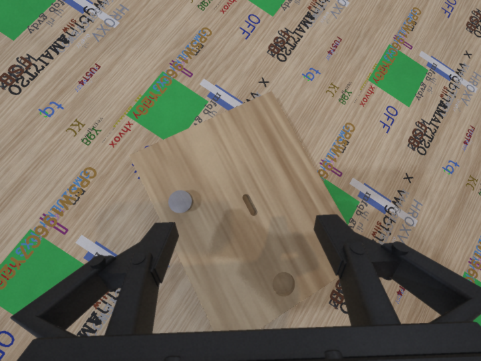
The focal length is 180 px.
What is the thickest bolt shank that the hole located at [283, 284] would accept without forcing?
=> 16 mm
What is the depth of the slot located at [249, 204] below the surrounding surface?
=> 7 mm
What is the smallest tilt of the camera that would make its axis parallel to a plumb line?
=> 9°
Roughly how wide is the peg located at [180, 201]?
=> 15 mm
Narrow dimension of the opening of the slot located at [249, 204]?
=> 5 mm
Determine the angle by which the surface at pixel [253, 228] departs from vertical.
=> 90°
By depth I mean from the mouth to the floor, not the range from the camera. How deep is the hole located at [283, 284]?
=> 4 mm
